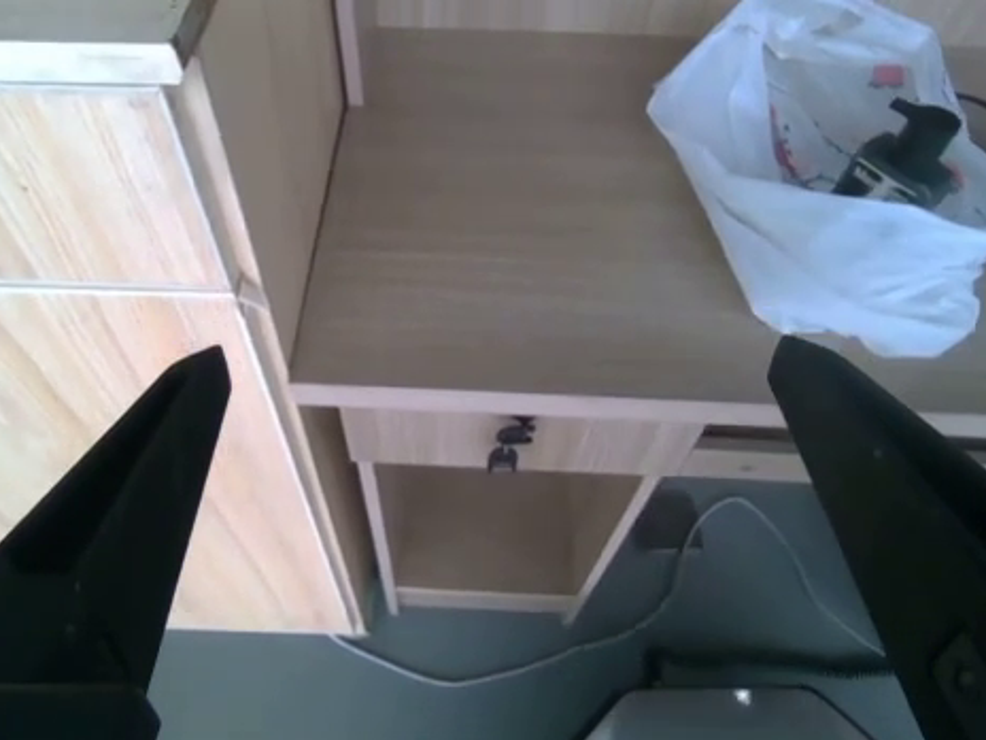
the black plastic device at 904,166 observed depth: 47.2 cm.
